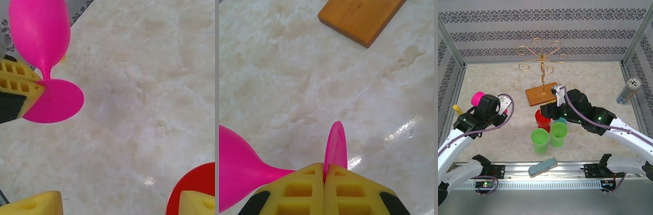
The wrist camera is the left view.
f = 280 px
The distance between the lens and pixel (190, 42) is 50 cm.
Pixel (81, 56) lies at roughly 62 cm from the camera.
Out of pixel (44, 51) and pixel (187, 97), closest to the camera is pixel (44, 51).
Pixel (193, 11) lies at roughly 53 cm from the camera.
Relative to the camera, pixel (165, 26) sits at a depth of 55 cm.
The z-distance from the camera to pixel (16, 150) is 57 cm.
Between pixel (187, 97) and pixel (44, 51), the distance is 24 cm.
